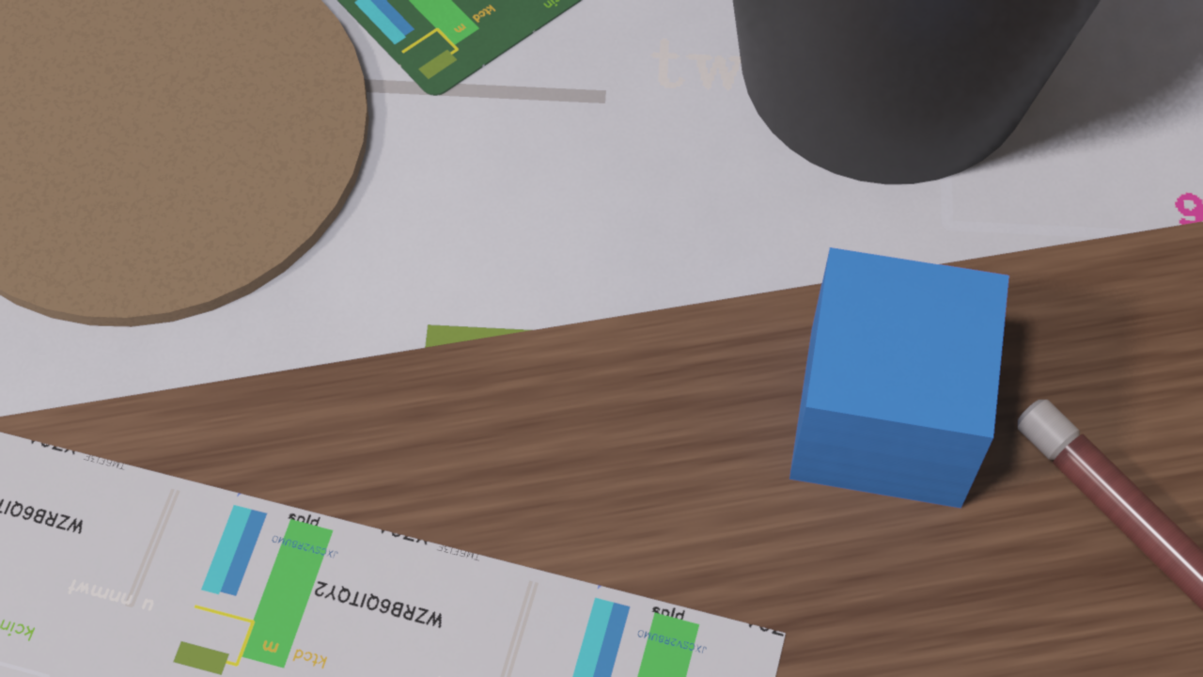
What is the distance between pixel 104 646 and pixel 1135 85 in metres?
0.240

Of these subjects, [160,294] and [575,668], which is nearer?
[575,668]

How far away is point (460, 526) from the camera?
348 mm

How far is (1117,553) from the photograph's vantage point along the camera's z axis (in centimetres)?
34.5

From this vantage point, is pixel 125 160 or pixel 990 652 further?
pixel 125 160

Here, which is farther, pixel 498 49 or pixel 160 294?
pixel 498 49

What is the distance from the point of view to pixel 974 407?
0.323 meters

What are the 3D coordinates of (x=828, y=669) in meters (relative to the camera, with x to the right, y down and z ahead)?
(0.041, 0.060, 0.335)

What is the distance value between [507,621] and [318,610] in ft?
0.115

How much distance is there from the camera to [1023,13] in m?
0.317

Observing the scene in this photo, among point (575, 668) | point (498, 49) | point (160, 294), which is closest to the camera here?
point (575, 668)

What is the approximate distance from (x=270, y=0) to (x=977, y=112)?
154 millimetres

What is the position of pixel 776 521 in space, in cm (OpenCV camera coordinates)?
(3.3, 3.4, 34.8)

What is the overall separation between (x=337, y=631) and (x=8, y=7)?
16.0cm

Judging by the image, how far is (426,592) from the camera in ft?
1.120

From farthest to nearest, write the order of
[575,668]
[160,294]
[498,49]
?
1. [498,49]
2. [160,294]
3. [575,668]

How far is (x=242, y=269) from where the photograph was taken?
1.211 ft

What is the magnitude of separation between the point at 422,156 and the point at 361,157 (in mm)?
13

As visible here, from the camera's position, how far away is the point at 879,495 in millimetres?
350

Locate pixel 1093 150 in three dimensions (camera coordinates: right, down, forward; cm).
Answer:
(10.3, -3.9, 38.6)

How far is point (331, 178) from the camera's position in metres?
0.379

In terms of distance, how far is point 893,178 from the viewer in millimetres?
379

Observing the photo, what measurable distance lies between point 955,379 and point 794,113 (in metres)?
0.073
